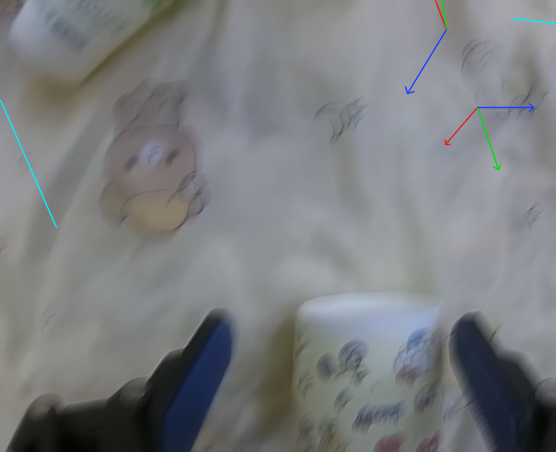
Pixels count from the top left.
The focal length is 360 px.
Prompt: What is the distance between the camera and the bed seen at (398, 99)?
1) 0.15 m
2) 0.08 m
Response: 1

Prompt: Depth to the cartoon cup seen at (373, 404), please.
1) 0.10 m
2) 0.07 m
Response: 1

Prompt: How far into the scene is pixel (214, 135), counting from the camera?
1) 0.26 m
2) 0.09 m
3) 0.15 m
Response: 3

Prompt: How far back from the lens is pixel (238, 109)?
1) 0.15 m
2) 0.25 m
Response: 1

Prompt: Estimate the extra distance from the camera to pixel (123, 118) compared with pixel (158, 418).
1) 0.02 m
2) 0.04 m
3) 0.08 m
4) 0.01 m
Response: 3

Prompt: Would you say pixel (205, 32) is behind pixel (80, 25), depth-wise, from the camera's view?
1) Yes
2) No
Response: 1

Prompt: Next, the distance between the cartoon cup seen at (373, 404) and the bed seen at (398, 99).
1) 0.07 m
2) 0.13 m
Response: 2

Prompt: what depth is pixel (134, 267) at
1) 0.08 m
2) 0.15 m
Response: 2

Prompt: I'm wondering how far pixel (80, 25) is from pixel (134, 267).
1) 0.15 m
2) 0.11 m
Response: 2

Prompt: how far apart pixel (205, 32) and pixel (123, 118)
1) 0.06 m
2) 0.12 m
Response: 1

